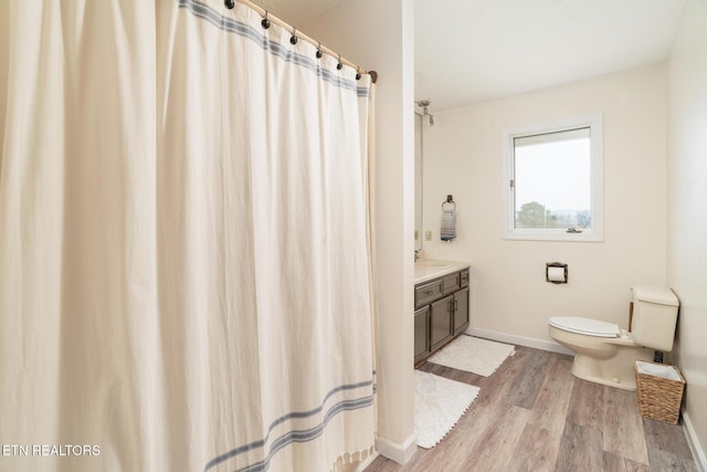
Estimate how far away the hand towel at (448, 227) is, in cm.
332.3
